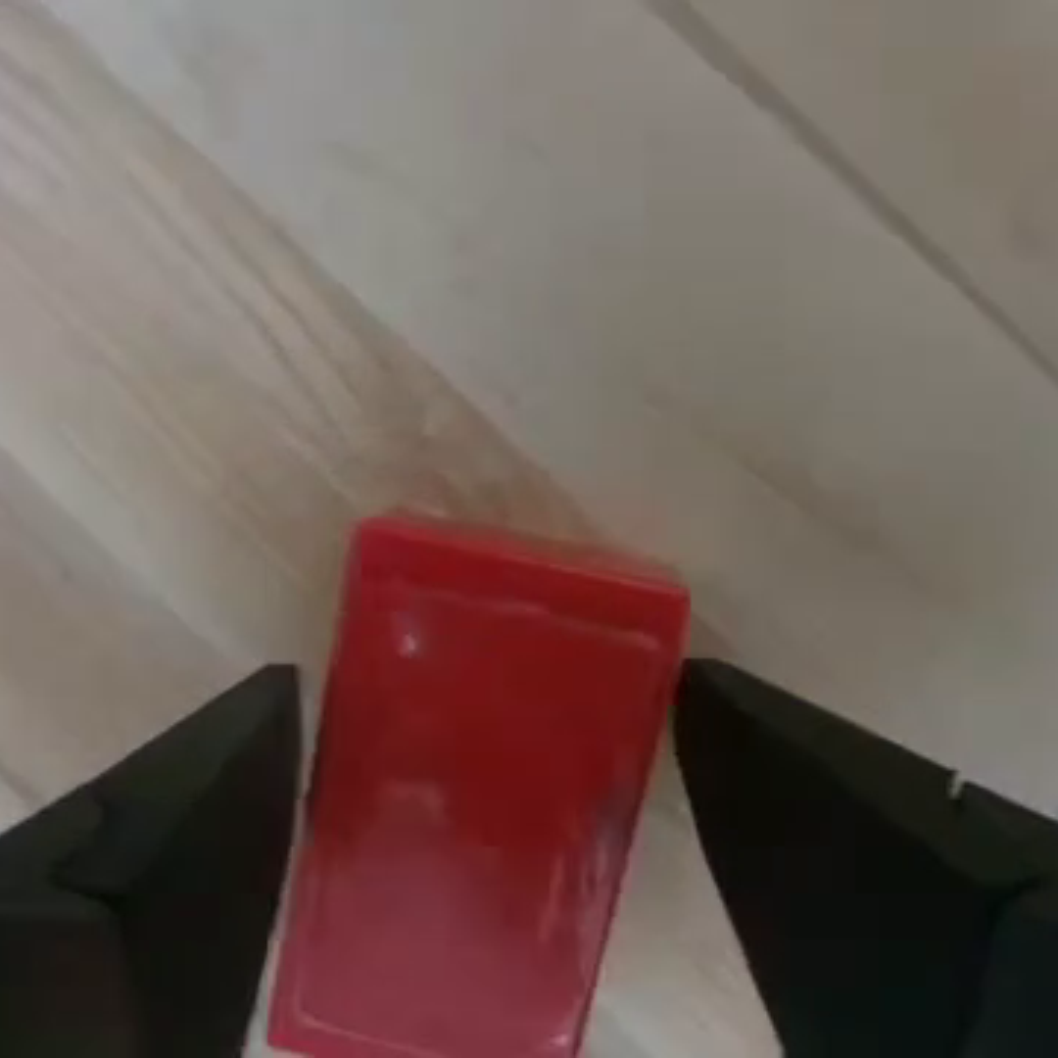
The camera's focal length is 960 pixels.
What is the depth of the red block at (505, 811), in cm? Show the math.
Physical span ≈ 3.3 cm
Edges: (316, 778), (629, 834)
Span in the image = √((629 - 316)² + (834 - 778)²) = 318 px
Depth = focal length · physical span / span in the image = 960 · 3.3 / 318 = 10.0 cm
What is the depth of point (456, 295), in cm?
10.9
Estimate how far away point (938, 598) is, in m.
0.106
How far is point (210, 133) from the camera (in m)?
0.111
